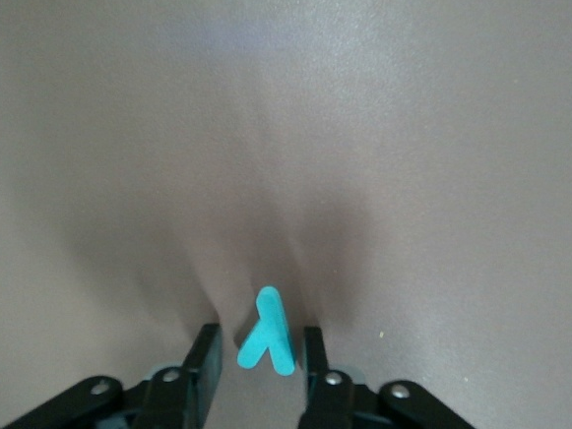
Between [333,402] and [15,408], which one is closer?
[333,402]

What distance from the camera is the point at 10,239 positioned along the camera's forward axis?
15.9 cm

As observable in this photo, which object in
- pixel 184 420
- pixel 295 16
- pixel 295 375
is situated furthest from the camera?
pixel 295 375

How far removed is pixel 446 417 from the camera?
0.098 meters

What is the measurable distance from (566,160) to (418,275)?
0.229 feet

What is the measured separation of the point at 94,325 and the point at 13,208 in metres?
0.059

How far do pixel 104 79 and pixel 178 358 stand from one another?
117 mm

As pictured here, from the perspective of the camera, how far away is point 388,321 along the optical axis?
0.154 metres

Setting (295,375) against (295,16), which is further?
(295,375)

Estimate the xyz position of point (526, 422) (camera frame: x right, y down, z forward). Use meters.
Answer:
(0.100, 0.087, 0.157)

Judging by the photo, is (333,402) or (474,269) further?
(474,269)

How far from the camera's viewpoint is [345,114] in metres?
0.143

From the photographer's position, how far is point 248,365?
152 millimetres

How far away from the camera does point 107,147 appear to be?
0.150 m

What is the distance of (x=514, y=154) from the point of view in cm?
14.2

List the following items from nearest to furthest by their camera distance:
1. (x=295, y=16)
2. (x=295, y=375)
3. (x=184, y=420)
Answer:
(x=184, y=420), (x=295, y=16), (x=295, y=375)

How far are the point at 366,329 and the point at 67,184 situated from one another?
0.135 metres

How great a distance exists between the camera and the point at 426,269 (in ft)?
0.493

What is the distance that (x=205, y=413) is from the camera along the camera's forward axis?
0.136 metres

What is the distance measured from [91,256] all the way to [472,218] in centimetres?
15.4

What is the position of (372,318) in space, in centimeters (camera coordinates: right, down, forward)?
(3.5, 4.2, 15.4)

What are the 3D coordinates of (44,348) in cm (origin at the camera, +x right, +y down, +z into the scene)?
(-10.5, 5.8, 16.5)

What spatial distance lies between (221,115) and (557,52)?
126mm
